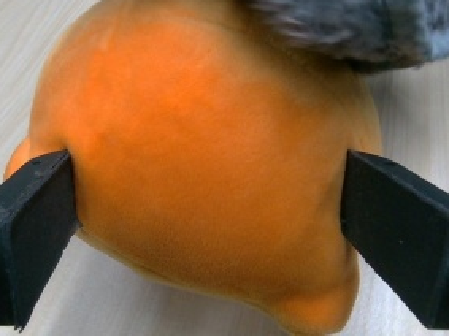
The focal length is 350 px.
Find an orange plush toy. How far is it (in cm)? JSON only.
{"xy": [205, 137], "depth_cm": 7.9}
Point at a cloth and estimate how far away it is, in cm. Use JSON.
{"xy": [349, 3], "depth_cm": 8.0}
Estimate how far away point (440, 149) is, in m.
0.177
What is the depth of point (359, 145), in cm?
9.5
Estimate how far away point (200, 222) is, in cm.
8.2
